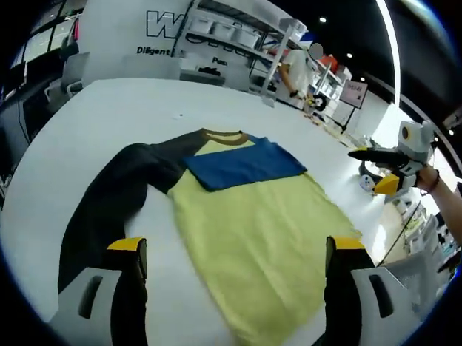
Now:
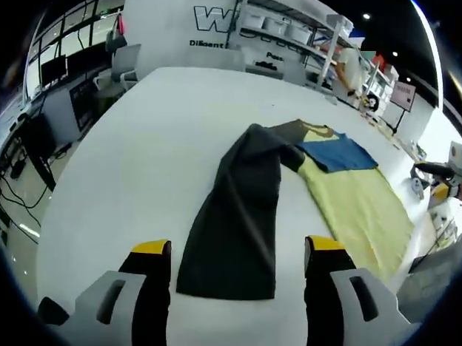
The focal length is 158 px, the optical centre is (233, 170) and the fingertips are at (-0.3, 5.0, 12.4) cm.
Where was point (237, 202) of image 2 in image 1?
[90, 238]
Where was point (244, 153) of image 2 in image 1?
[107, 179]
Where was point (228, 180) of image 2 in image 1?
[86, 211]
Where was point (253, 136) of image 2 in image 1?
[123, 158]
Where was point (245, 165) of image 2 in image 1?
[103, 194]
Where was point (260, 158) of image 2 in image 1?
[122, 183]
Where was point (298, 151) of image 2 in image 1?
[172, 170]
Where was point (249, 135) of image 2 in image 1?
[120, 158]
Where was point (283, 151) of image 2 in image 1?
[153, 172]
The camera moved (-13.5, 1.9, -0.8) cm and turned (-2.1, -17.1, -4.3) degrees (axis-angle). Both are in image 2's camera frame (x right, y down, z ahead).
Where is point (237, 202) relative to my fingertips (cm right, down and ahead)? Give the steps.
Match in image 1: (90, 238)
Lens distortion: too large to triangulate
Depth ≈ 16.5 cm
Right of the camera ≈ 0.4 cm
Down from the camera ≈ 3.5 cm
From the fingertips = (right, down, depth) − fingertips = (0.4, 3.5, 16.5) − (-0.3, 5.0, 12.4) = (0.7, -1.5, 4.1) cm
Between the fingers? no
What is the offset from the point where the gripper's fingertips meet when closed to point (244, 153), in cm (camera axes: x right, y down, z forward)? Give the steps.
Match in image 1: (107, 179)
Lens distortion: too large to triangulate
Depth ≈ 21.9 cm
Right of the camera = (x − centre x) × depth / focal length = (244 − 233) × 21.9 / 158 = 1.5 cm
Down from the camera = (y − centre y) × depth / focal length = (153 − 170) × 21.9 / 158 = -2.4 cm
From the fingertips = (right, down, depth) − fingertips = (1.5, -2.4, 21.9) − (-0.3, 5.0, 12.4) = (1.8, -7.4, 9.5) cm
Between the fingers? no
